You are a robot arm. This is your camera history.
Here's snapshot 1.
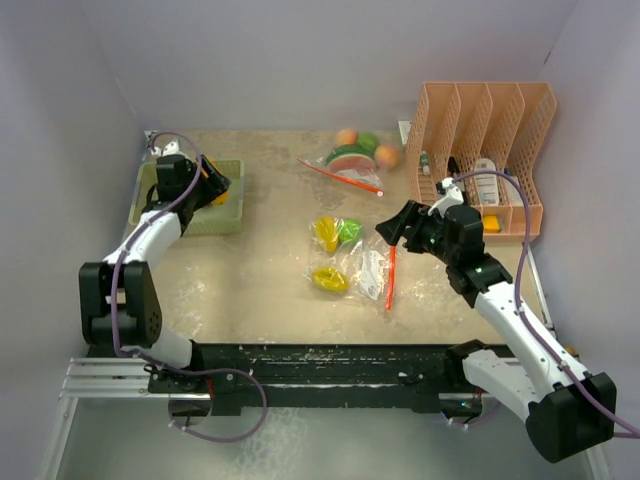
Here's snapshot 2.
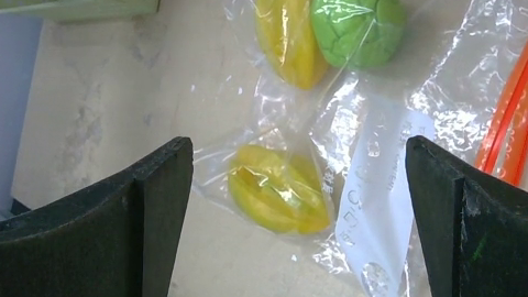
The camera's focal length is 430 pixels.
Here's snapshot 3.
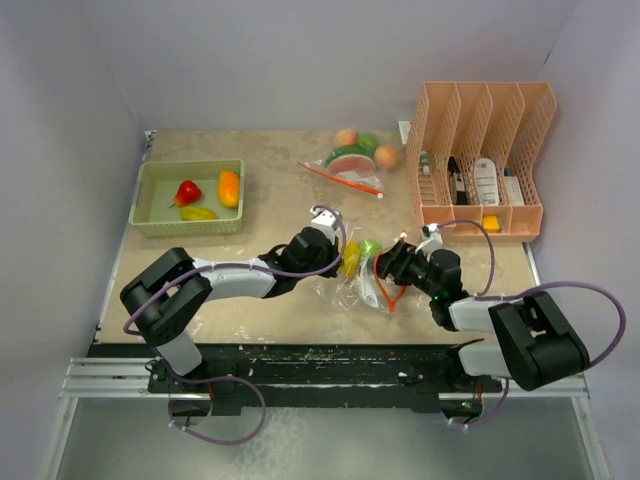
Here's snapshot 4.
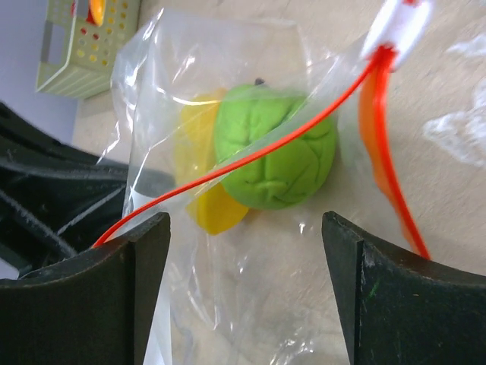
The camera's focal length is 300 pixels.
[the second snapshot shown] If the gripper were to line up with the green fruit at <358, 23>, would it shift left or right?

right

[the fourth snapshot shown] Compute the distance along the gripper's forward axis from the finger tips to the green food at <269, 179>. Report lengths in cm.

1.5 cm

